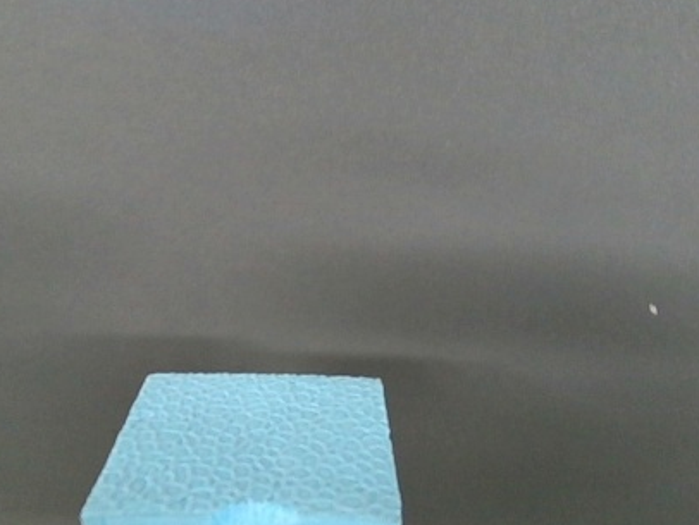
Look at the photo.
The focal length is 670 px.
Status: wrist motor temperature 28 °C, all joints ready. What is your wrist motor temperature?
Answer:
My wrist motor temperature is 28 °C.
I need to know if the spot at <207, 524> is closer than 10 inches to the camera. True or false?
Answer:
true
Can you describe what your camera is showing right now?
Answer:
A light blue textured object sits at the bottom of the view against a plain, dark grey surface with soft shadows and a tiny pale speck on the right.
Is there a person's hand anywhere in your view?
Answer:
No, there is no hand in view.
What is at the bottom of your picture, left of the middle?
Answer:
It is a light blue, foam-like block with a bumpy, pebbled texture.
